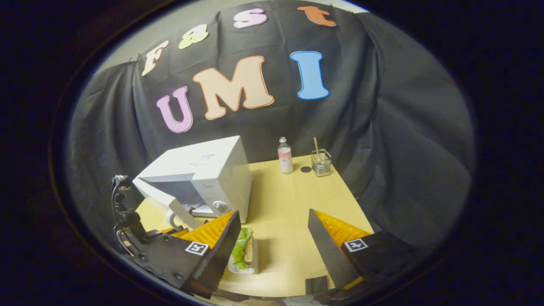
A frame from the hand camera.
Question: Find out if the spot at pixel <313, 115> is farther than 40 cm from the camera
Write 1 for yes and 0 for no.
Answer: 1

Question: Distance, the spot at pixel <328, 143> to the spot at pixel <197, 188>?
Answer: 67.5 cm

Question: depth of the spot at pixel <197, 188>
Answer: 31.9 cm

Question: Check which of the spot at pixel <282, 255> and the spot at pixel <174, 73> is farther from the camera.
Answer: The spot at pixel <174, 73>

